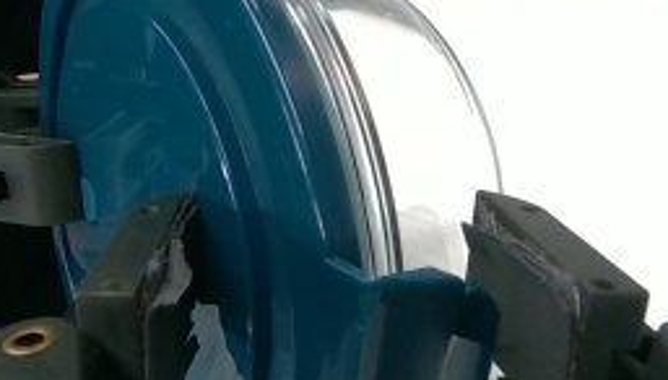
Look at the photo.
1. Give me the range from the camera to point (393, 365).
6.8 centimetres
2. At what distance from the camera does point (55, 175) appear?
15.4 centimetres
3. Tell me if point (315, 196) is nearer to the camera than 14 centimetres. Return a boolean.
true
